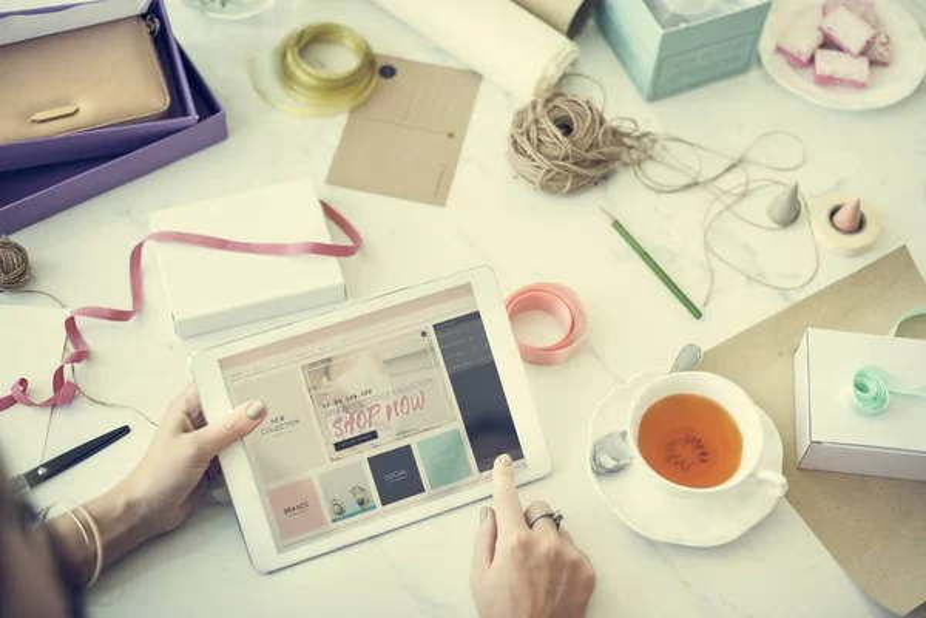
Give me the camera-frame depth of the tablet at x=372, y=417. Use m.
about 1.184 m

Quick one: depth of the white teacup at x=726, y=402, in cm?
about 116.5 cm

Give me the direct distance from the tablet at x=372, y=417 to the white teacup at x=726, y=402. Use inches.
about 10.3 in

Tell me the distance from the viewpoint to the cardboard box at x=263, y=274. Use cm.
about 124.5 cm

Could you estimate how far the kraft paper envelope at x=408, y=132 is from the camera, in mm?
about 1352 mm

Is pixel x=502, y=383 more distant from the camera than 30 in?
yes

